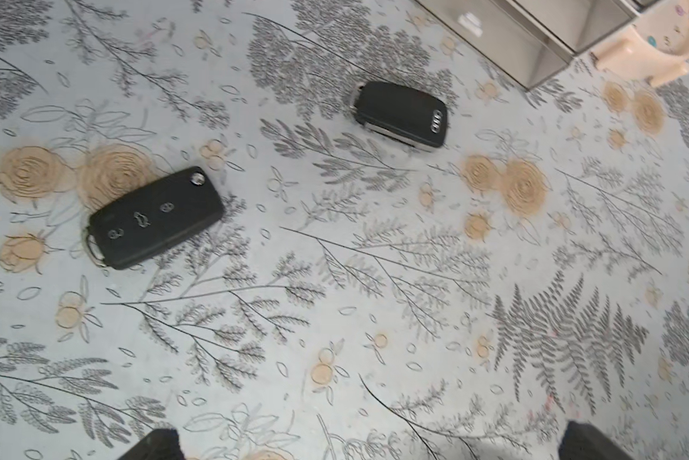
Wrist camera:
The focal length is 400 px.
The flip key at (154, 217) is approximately 35 millimeters in width.
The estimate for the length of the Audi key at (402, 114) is 68 millimeters.
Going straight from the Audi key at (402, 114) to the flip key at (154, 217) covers 163 millimeters.
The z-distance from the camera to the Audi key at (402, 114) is 268 millimeters.
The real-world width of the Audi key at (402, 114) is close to 35 millimeters.
